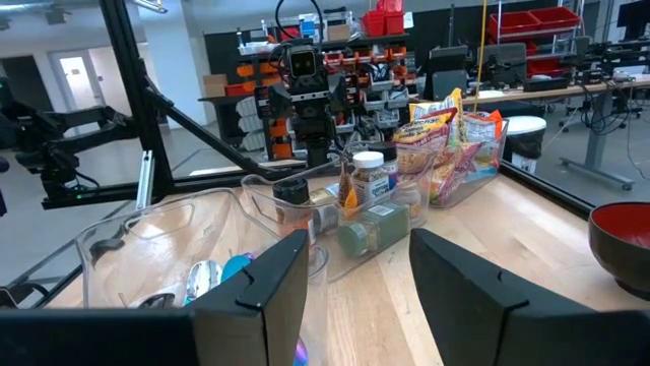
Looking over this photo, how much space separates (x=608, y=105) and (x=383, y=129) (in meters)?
1.747

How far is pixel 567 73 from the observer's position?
2562 mm

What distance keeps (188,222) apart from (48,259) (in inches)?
98.47

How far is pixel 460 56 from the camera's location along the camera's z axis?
2309mm

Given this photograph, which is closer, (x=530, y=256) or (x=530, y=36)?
(x=530, y=256)

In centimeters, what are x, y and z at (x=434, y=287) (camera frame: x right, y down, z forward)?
(2.8, 2.7, 8.7)

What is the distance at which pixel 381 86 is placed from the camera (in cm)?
217.1

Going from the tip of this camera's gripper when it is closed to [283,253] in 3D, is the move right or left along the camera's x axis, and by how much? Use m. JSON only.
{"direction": "left", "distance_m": 0.022}

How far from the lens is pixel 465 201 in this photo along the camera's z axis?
1.826 ft

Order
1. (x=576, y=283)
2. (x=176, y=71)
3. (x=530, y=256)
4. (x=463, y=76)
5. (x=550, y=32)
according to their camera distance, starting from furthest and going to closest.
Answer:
(x=176, y=71) → (x=550, y=32) → (x=463, y=76) → (x=530, y=256) → (x=576, y=283)

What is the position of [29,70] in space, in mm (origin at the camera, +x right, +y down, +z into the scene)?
(-4077, -1563, 4457)

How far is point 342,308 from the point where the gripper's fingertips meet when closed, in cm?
26.0

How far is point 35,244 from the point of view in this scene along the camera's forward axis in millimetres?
2581

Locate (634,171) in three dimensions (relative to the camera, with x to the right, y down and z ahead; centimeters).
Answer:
(247.3, -10.8, 261.5)

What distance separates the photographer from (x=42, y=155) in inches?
28.09

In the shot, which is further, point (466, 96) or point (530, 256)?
point (466, 96)

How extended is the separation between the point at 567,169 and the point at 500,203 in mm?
3059

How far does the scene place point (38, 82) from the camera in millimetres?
4498

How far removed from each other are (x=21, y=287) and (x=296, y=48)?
513 millimetres

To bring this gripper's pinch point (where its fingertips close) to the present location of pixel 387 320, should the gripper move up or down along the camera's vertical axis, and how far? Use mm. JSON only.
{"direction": "down", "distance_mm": 115}

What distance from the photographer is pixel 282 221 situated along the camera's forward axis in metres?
0.398

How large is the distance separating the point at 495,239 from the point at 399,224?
0.416 ft

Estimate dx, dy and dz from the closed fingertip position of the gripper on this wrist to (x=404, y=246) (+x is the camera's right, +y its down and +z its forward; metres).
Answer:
(0.095, 0.065, 0.337)

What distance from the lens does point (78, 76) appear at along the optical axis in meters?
4.569

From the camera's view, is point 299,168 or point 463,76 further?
point 463,76

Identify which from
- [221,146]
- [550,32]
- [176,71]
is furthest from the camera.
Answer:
[176,71]

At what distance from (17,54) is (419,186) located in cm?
609.3
